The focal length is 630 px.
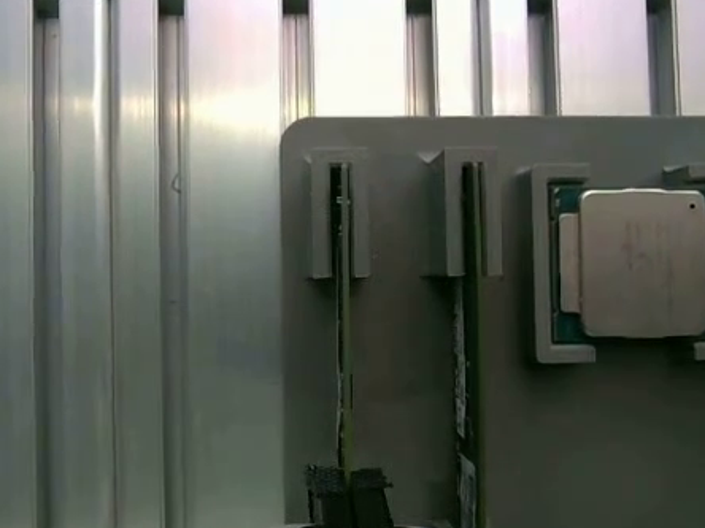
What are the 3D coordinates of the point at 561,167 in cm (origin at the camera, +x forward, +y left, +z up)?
(18.5, -6.1, 2.8)

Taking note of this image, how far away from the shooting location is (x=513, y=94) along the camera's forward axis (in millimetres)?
204

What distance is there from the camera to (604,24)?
207 mm

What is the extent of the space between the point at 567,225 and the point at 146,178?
0.128 m

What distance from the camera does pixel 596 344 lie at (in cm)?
19.3

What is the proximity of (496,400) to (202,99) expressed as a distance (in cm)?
13.0

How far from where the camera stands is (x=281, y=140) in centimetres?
19.0

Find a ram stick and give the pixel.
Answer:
[342, 327]

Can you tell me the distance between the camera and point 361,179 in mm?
170

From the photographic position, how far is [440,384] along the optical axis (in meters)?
0.190

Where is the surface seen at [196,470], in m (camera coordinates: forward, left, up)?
(0.190, 0.048, -0.064)

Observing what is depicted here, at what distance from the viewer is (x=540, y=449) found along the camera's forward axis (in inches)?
7.58

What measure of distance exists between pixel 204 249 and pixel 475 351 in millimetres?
87

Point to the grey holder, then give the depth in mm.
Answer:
(397, 392), 189 mm

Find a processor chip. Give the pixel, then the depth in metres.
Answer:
(643, 265), 0.183 metres

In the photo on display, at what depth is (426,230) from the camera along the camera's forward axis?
19.1 centimetres

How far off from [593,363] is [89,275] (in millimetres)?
158
